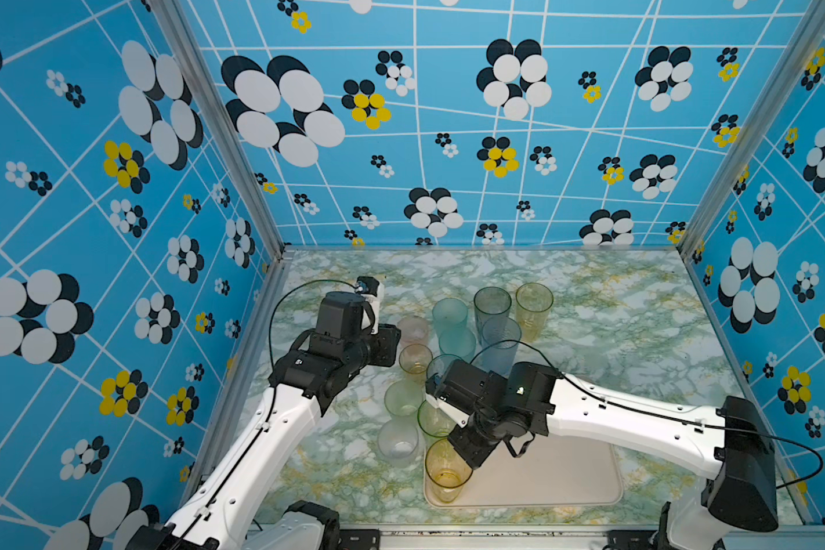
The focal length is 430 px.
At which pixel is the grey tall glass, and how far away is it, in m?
(490, 302), 0.980 m
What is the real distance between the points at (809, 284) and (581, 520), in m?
0.638
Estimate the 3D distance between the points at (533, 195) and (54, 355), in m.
0.995
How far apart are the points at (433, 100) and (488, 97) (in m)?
0.121
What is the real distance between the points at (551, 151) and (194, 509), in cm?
96.1
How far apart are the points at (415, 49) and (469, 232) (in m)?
0.512
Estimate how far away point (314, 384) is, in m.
0.528
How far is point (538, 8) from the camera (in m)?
0.810
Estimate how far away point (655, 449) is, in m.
0.464
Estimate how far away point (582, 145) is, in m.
1.030
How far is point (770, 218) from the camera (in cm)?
96.1
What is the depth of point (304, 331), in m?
0.598
